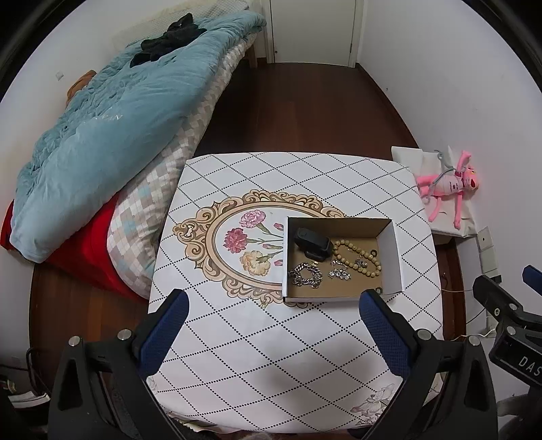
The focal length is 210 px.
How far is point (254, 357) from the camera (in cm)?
28.7
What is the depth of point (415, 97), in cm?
84.6
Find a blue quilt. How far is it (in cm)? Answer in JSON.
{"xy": [115, 124], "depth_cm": 33.0}
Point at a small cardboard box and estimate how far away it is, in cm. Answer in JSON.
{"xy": [368, 234], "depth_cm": 34.6}
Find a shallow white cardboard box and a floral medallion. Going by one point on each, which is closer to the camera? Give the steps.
Shallow white cardboard box: pixel (392, 275), depth: about 28.7 cm
Floral medallion: pixel (232, 239), depth: about 37.6 cm
Comparison: 28.7 < 37.6
Closer: shallow white cardboard box
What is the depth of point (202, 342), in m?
0.299
